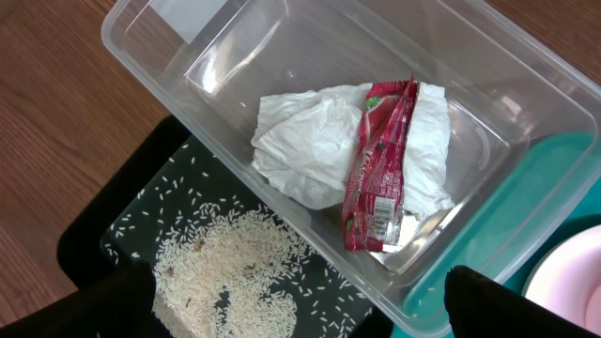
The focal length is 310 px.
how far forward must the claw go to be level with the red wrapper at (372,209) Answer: 13.0 centimetres
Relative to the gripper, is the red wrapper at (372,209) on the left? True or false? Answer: false
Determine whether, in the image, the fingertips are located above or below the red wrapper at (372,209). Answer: below
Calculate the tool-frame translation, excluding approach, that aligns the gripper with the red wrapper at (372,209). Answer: right by 5.6 centimetres / down by 6.1 centimetres
